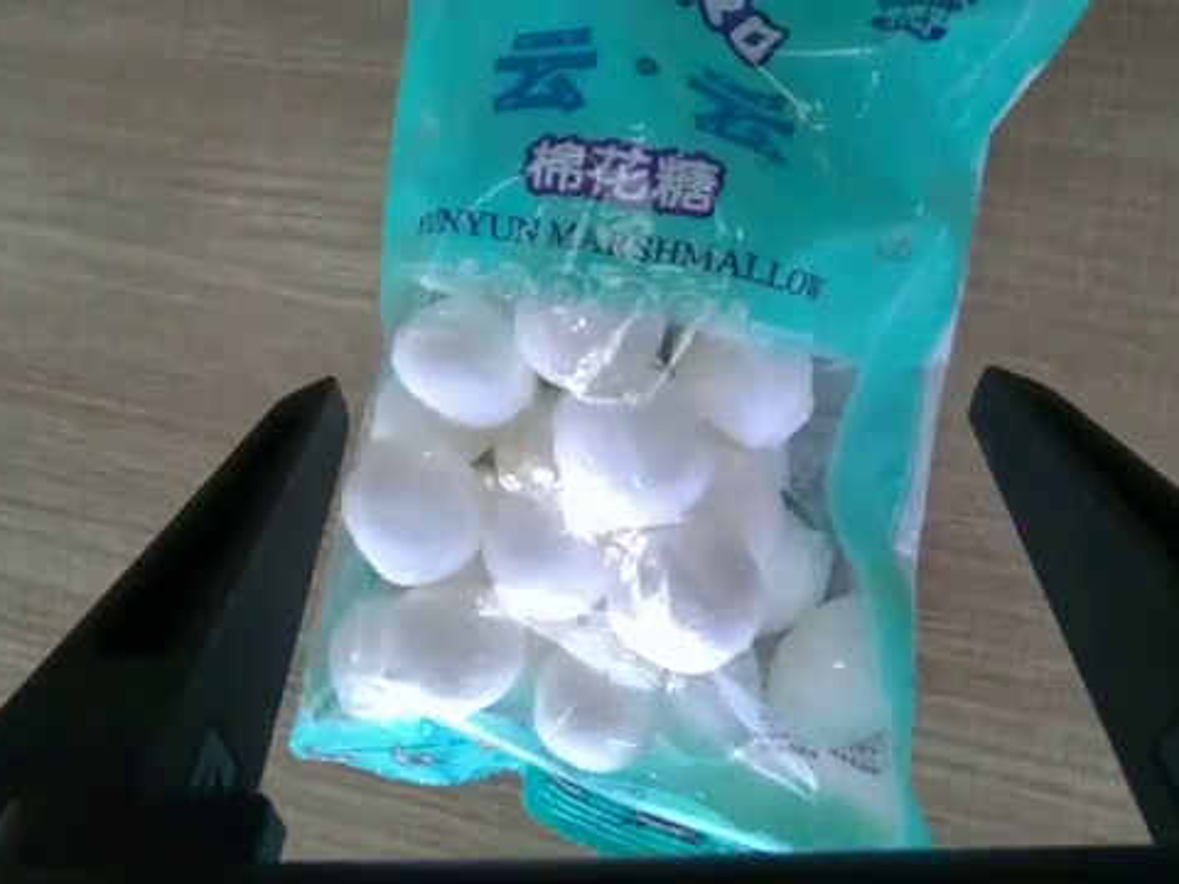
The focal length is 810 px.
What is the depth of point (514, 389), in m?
0.14
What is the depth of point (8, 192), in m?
0.21
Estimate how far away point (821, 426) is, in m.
0.14
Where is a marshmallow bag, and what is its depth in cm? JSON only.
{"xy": [634, 492], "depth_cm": 13.7}
